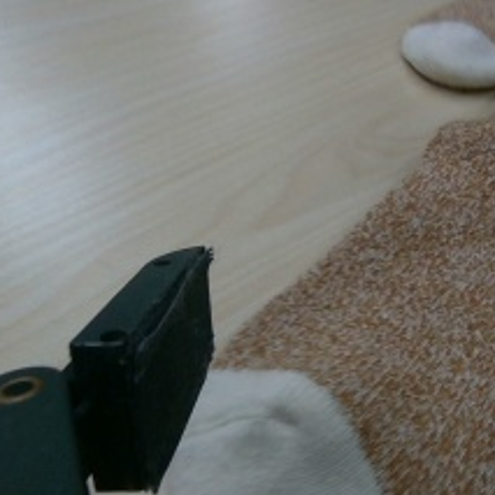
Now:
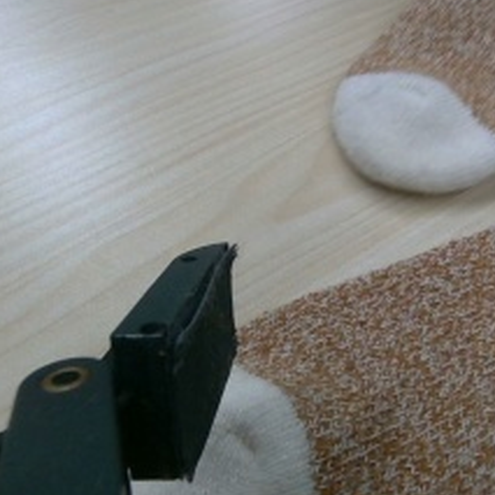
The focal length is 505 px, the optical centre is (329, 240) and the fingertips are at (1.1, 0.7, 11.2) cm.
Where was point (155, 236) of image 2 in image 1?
[152, 243]
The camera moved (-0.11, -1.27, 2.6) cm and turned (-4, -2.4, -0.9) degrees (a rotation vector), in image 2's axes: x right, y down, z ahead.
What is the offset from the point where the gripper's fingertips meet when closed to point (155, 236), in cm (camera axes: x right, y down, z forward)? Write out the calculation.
Same point in image 1: (152, 243)
Lens distortion: small
With the camera's turn undone = (152, 243) rotated by (4, 2.4, 0.9) degrees = (175, 205)
Shift in y = 205 − 236 = -31 px
Pixels from centre = 205 − 240 = -35 px
Depth = (focal length × move down − pixels from centre × move ahead) ÷ shift = (505 × (-1.27) − (-35) × 2.6) ÷ (-31) = (-641.35 − (-91)) ÷ (-31) = -550.35 ÷ (-31) = 17.8 cm
Right of the camera = (x − centre x) × depth ÷ focal length = (155 − 329) × 17.8 ÷ 505 = -6.1 cm
Down from the camera = (y − centre y) × depth ÷ focal length = (236 − 240) × 17.8 ÷ 505 = -0.1 cm
Offset = (right, down, depth) − fingertips = (-6.1, -0.1, 17.8) − (1.1, 0.7, 11.2) = (-7.2, -0.8, 6.6) cm
Between the fingers? no
